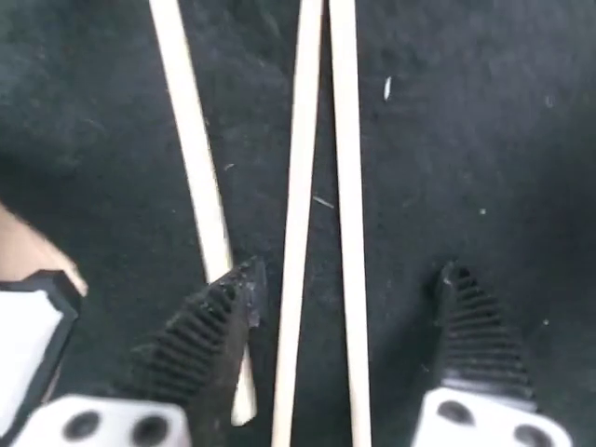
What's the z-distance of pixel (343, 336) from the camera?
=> 12.8 centimetres
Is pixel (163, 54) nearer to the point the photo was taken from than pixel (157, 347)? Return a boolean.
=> false
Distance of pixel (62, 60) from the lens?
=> 11.6 centimetres
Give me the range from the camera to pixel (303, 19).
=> 10.8 centimetres
